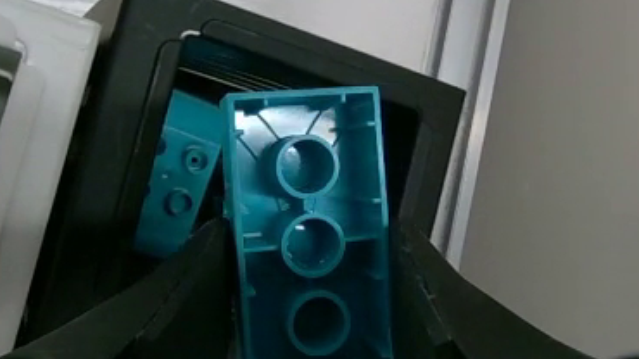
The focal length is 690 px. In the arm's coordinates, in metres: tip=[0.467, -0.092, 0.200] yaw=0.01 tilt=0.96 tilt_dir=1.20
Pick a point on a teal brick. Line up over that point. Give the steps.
Teal brick: pixel (308, 247)
Where the gripper would land: (312, 234)
Offset right in the picture ~ -0.005 m
Offset up in the picture ~ -0.002 m
Picture right, in the arm's axes = (cos(yaw), sin(yaw)) = (cos(0.01), sin(0.01)) = (1.000, 0.010)
Picture up, in the arm's axes = (-sin(yaw), cos(yaw)) = (-0.010, 1.000)
Move = offset right * picture right + offset up * picture up = -0.005 * (1.000, 0.010) + (-0.002) * (-0.010, 1.000) = (-0.005, -0.002) m
Goal = tip + move = (0.467, -0.092) + (-0.005, -0.002) = (0.462, -0.094) m
Distance to move = sqrt((-0.005)**2 + (-0.002)**2) = 0.005 m
Lined up to begin with (within 0.02 m)? 0.005 < 0.02, so yes
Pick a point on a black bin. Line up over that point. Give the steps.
Black bin: pixel (128, 12)
Where the gripper would land: (312, 234)
Offset right in the picture ~ -0.031 m
Offset up in the picture ~ 0.052 m
Picture right, in the arm's axes = (cos(yaw), sin(yaw)) = (cos(0.01), sin(0.01)) = (1.000, 0.010)
Picture up, in the arm's axes = (-sin(yaw), cos(yaw)) = (-0.010, 1.000)
Move = offset right * picture right + offset up * picture up = -0.031 * (1.000, 0.010) + 0.052 * (-0.010, 1.000) = (-0.032, 0.052) m
Goal = tip + move = (0.467, -0.092) + (-0.032, 0.052) = (0.435, -0.040) m
Distance to move = sqrt((-0.032)**2 + 0.052**2) = 0.061 m
Lined up to begin with (within 0.02 m)? 0.061 >= 0.02, so no
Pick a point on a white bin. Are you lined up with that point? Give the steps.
White bin: pixel (14, 161)
Where the gripper would land: (312, 234)
Offset right in the picture ~ -0.057 m
Offset up in the picture ~ 0.017 m
Picture right, in the arm's axes = (cos(yaw), sin(yaw)) = (cos(0.01), sin(0.01)) = (1.000, 0.010)
Picture up, in the arm's axes = (-sin(yaw), cos(yaw)) = (-0.010, 1.000)
Move = offset right * picture right + offset up * picture up = -0.057 * (1.000, 0.010) + 0.017 * (-0.010, 1.000) = (-0.057, 0.016) m
Goal = tip + move = (0.467, -0.092) + (-0.057, 0.016) = (0.410, -0.076) m
Distance to move = sqrt((-0.057)**2 + 0.016**2) = 0.059 m
Lined up (within 0.02 m)? 0.059 >= 0.02, so no
